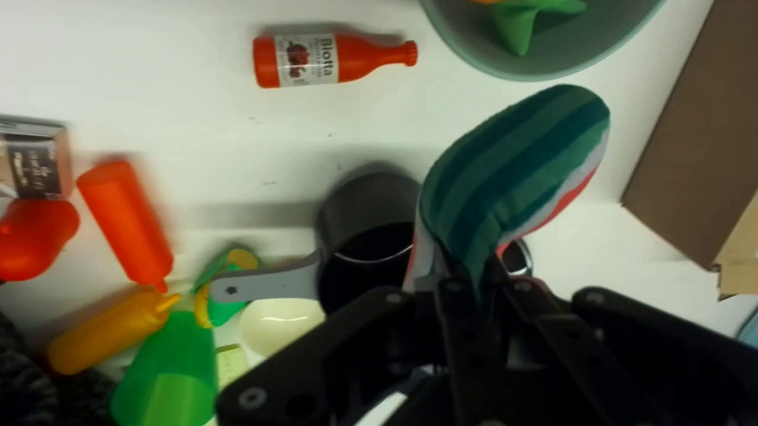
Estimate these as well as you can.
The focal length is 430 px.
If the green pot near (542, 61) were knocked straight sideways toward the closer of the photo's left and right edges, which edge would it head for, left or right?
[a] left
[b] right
[b] right

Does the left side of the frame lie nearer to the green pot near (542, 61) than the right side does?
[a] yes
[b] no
[b] no

